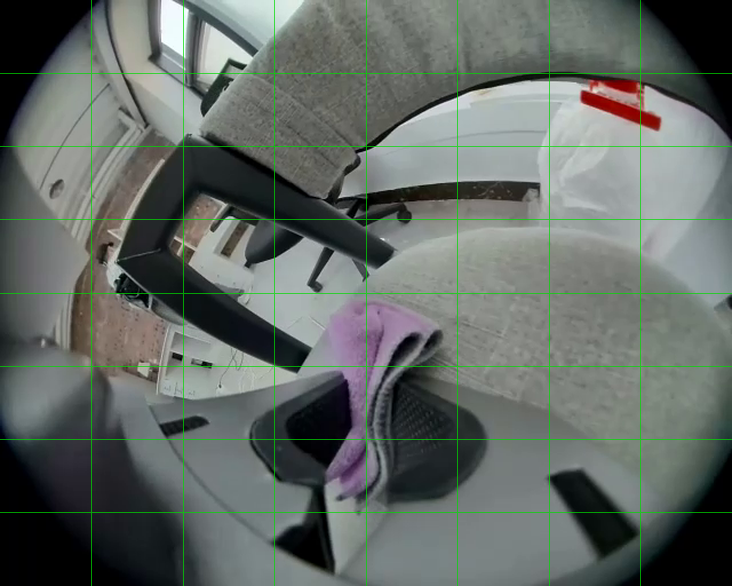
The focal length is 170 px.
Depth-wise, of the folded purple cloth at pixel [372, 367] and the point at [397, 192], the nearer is the folded purple cloth at pixel [372, 367].
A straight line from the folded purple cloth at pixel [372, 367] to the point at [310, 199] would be 13.8 cm long.
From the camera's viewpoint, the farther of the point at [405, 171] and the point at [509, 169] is the point at [405, 171].
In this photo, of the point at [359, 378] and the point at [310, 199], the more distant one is the point at [310, 199].
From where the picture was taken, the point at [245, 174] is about 9.5 cm away.
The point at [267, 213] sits 12.0 cm from the camera.
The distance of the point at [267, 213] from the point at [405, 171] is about 80.5 cm.
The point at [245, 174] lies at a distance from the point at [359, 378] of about 15.8 cm.
